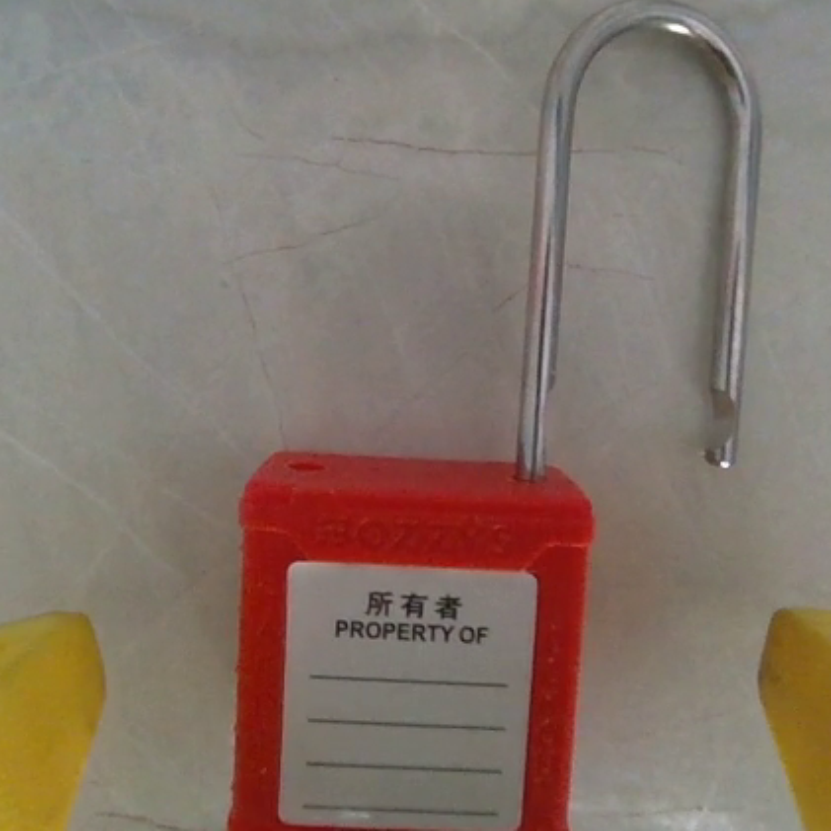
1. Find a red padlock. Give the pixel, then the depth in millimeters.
405,676, 84 mm
